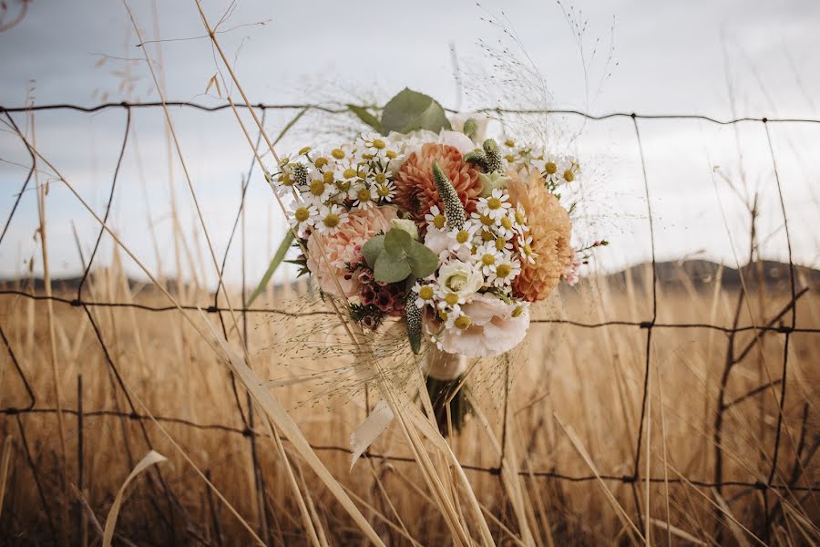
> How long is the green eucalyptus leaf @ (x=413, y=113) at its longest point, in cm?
6.5
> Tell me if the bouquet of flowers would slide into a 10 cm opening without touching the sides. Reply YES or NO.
NO
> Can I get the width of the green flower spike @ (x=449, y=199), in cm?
1.3
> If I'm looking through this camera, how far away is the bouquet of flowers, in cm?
53.4
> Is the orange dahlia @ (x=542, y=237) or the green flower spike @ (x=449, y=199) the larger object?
orange dahlia
